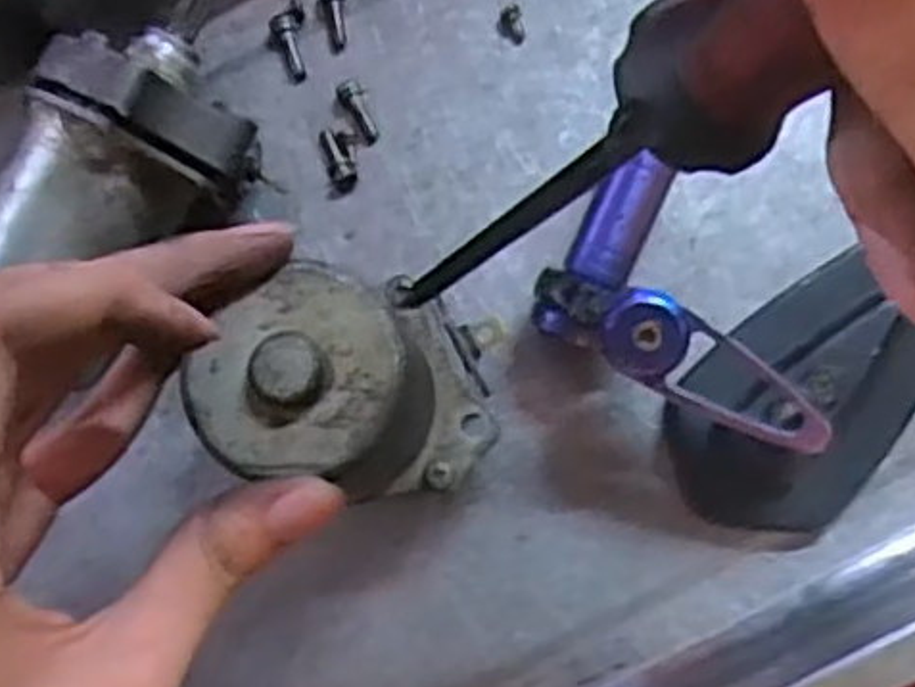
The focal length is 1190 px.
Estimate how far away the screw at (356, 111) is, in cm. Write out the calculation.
Opposite edges: (344, 81), (375, 143)
True size ≈ 2.1 cm
Apparent size = sqrt((375 - 344)^2 + (143 - 81)^2) = 69 px
Distance = focal length * true size / apparent size = 1190 * 2.1 / 69 = 36.2 cm
